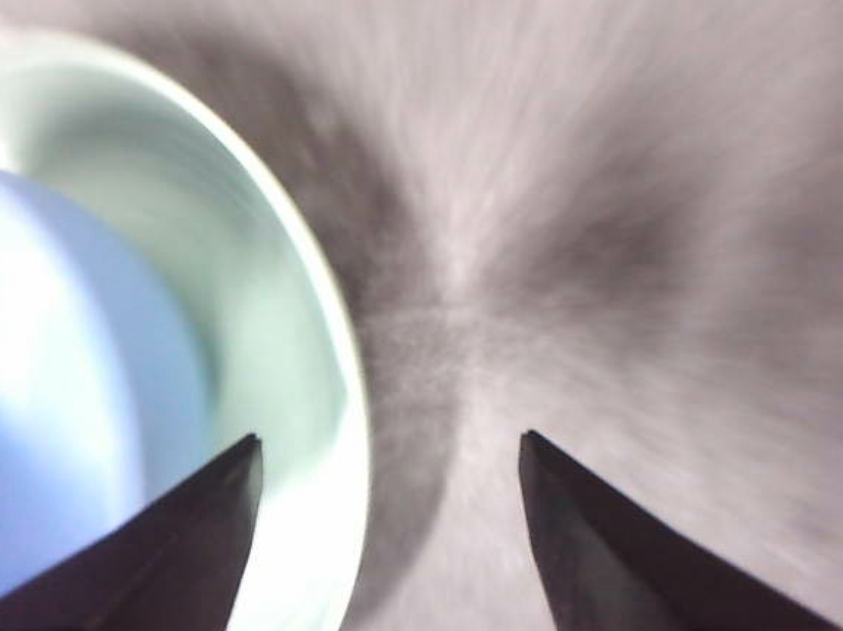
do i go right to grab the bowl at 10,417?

No

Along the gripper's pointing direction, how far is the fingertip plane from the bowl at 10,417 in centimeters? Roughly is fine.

~6 cm

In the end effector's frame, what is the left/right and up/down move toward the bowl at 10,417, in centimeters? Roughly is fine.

Left: 11 cm, then down: 3 cm

